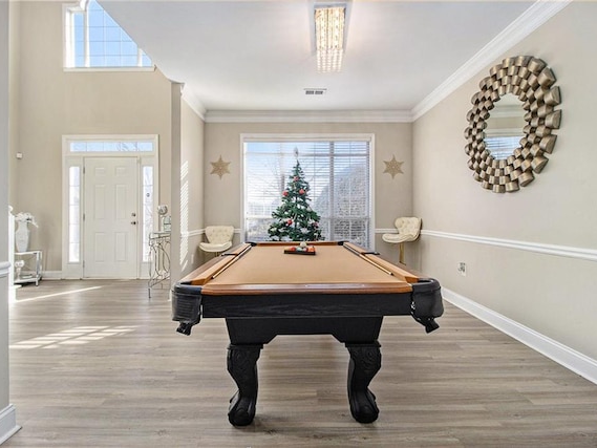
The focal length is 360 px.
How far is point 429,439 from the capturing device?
1.73 metres

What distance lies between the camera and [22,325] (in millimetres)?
3396

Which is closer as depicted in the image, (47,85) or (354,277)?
(354,277)

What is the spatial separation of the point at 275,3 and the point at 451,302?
3.69 meters

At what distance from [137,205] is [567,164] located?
5.67 meters

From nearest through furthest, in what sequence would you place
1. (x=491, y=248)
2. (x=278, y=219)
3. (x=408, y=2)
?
(x=408, y=2) → (x=491, y=248) → (x=278, y=219)

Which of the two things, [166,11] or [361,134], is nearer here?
[166,11]

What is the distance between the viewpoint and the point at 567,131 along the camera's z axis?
258 cm

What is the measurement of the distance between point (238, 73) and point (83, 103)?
3395mm

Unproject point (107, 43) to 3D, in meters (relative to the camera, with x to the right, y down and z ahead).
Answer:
(-3.26, -3.07, 6.07)

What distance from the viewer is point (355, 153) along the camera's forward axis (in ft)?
19.8

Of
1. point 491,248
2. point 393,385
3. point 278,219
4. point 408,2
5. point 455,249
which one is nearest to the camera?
point 393,385

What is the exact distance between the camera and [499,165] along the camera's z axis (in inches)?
129

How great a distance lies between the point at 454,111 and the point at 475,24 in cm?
133

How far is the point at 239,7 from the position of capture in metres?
2.81

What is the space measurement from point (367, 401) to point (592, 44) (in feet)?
8.61

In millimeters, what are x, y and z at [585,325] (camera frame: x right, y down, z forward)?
(1899, 674, 2445)

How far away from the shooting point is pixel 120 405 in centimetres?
201

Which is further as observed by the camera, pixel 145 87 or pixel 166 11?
pixel 145 87

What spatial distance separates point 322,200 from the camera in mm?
6018

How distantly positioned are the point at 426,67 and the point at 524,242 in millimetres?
2152

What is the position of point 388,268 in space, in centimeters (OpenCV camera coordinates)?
(46, 23, 187)

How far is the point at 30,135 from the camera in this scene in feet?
19.4
